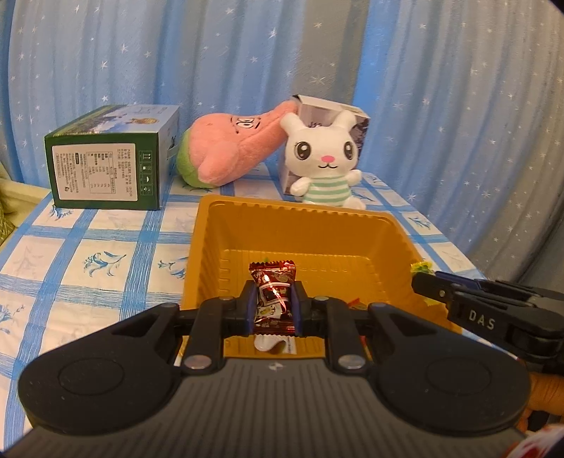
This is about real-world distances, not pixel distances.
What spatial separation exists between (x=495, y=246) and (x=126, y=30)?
1640mm

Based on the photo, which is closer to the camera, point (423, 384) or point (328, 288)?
point (423, 384)

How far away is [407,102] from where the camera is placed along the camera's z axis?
632mm

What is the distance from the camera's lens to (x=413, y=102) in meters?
0.622

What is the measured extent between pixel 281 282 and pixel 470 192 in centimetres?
98.0

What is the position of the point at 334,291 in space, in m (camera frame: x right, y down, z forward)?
(0.076, 0.087, 0.322)

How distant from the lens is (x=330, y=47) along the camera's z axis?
0.519 metres

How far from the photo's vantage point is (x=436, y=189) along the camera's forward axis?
73.8cm

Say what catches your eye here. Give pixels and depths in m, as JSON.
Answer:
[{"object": "white rabbit plush", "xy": [324, 158], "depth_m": 0.402}, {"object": "grey box", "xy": [327, 113], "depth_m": 0.440}, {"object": "pink plush", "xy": [229, 148], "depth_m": 0.429}, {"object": "green box", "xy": [109, 158], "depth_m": 0.330}, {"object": "yellow tray", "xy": [246, 225], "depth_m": 0.338}]

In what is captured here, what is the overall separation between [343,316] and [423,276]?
0.499 ft

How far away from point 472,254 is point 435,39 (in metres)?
0.943

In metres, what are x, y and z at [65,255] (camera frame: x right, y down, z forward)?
(-0.284, 0.044, 0.270)

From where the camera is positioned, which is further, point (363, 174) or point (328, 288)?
point (363, 174)

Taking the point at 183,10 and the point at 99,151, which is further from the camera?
the point at 183,10

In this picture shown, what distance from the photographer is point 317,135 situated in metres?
0.404

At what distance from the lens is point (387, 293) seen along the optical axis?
12.95 inches

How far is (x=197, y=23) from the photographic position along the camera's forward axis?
528 millimetres

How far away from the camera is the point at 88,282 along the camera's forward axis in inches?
9.92
